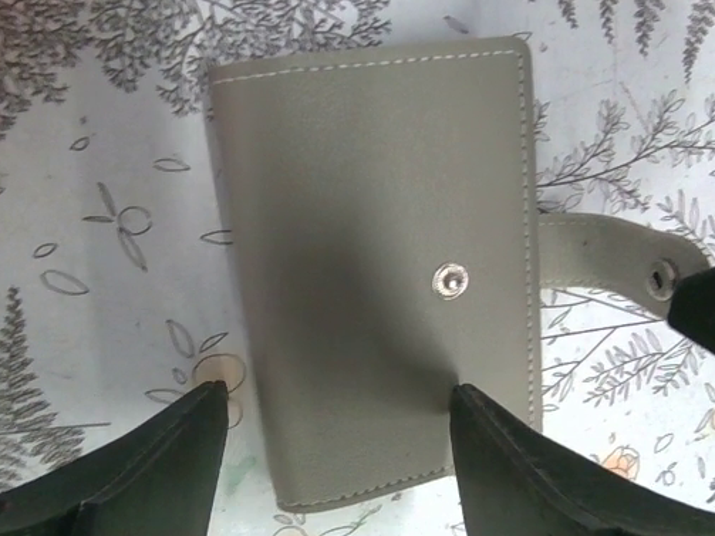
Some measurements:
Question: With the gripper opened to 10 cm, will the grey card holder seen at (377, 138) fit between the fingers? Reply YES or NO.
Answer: YES.

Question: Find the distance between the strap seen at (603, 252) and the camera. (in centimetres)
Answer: Roughly 15.6 cm from the viewpoint.

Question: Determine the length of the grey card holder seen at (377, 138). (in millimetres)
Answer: I'd say 103 mm.

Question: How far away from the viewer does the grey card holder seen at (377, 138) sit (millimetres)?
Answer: Maybe 131 mm.

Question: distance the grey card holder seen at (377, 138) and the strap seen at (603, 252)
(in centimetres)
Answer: About 6.8 cm, straight-line.

